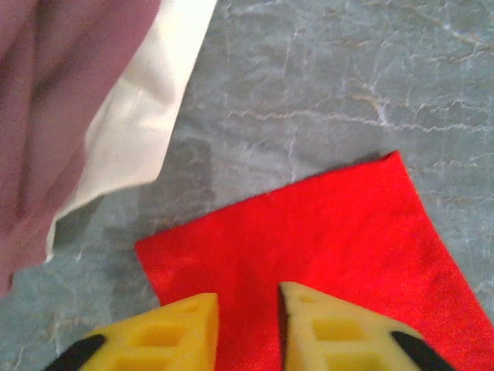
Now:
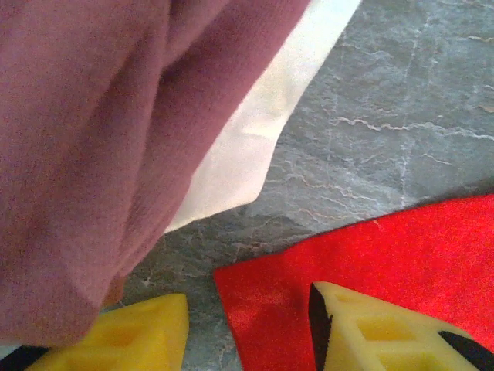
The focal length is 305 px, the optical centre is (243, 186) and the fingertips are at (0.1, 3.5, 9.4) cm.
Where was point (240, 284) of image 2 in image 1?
[158, 253]
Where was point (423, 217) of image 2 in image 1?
[310, 188]
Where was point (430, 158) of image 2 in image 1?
[312, 138]
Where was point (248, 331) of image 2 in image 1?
[168, 289]
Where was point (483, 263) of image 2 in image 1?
[362, 222]
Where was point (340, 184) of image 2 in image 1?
[237, 165]
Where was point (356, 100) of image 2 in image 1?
[243, 96]
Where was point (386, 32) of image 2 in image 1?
[262, 41]
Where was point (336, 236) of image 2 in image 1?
[238, 209]
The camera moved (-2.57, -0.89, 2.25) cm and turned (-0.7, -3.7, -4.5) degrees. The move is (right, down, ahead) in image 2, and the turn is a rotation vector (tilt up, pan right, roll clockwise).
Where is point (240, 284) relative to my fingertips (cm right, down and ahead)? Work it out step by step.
Same point in image 1: (158, 253)
Lens distortion: small
With the camera's turn undone = (158, 253) rotated by (0.7, 3.7, 4.5) degrees = (174, 242)
Disparity in x = 174 - 240 = -66 px
Pixels from centre = 174 - 243 = -69 px
Depth = (focal length × move right - pixels from centre × move ahead) / disparity = (305 × (-2.57) - (-69) × 2.25) / (-66) = (-783.85 - (-155.25)) / (-66) = -628.6 / (-66) = 9.5 cm
Right of the camera = (x - centre x) × depth / focal length = (240 - 243) × 9.5 / 305 = -0.1 cm
Down from the camera = (y - centre y) × depth / focal length = (284 - 186) × 9.5 / 305 = 3.1 cm
Offset = (right, down, depth) - fingertips = (-0.1, 3.1, 9.5) - (0.1, 3.5, 9.4) = (-0.2, -0.4, 0.1) cm
If I closed now, would that point be between the fingertips? yes
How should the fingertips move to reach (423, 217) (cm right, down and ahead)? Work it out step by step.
Same point in image 1: (310, 188)
Lens distortion: small
With the camera's turn undone = (310, 188) rotated by (0.7, 3.7, 4.5) degrees = (331, 190)
Disparity in x = 331 - 423 = -92 px
Pixels from centre = 331 - 243 = 88 px
Depth = (focal length × move right - pixels from centre × move ahead) / disparity = (305 × (-2.57) - 88 × 2.25) / (-92) = (-783.85 - 198) / (-92) = -981.85 / (-92) = 10.7 cm
Right of the camera = (x - centre x) × depth / focal length = (423 - 243) × 10.7 / 305 = 6.3 cm
Down from the camera = (y - centre y) × depth / focal length = (217 - 186) × 10.7 / 305 = 1.1 cm
Offset = (right, down, depth) - fingertips = (6.3, 1.1, 10.7) - (0.1, 3.5, 9.4) = (6.2, -2.4, 1.3) cm
If I closed now, would that point be between the fingertips? no
